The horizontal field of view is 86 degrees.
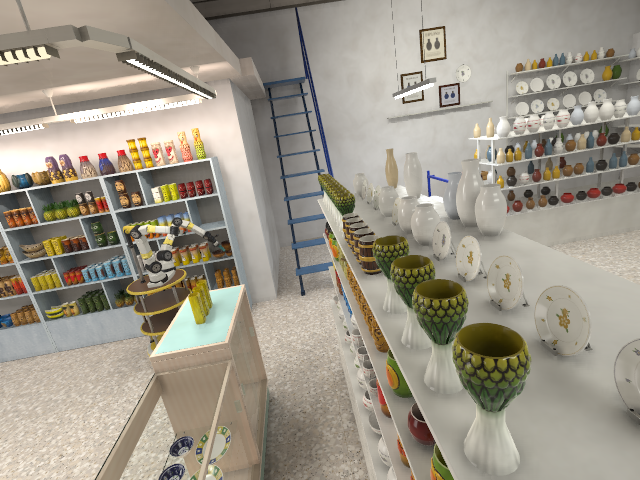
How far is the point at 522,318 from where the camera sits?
83.3 cm

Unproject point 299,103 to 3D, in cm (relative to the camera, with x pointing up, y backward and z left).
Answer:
(247.8, -623.7, 37.2)

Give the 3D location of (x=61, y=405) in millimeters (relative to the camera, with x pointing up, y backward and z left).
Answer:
(-1582, -3283, 2470)

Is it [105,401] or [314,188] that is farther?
[314,188]

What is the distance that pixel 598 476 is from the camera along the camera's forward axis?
0.47m

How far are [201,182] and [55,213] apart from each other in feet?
5.37

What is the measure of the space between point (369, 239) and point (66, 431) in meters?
3.33

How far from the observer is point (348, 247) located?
1527mm

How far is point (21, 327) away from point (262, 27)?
5.62 meters

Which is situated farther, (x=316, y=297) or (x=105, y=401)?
(x=316, y=297)

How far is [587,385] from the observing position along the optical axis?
61.5 centimetres

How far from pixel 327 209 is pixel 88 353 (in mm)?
3712

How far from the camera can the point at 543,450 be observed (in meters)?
0.52

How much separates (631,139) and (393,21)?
13.377ft

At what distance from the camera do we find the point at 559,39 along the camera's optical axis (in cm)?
633.7

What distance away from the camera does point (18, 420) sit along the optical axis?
317.4 cm

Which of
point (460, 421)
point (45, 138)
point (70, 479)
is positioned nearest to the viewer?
point (460, 421)

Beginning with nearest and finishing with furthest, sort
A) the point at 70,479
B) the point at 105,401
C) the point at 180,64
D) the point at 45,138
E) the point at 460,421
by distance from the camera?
the point at 460,421 < the point at 70,479 < the point at 180,64 < the point at 105,401 < the point at 45,138

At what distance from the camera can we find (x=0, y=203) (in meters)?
3.82

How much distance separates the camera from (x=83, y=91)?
338.7 cm

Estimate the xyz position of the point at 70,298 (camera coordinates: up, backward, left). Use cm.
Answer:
(-75.9, -446.0, 323.9)

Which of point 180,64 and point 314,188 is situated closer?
point 180,64

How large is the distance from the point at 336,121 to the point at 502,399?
21.021ft
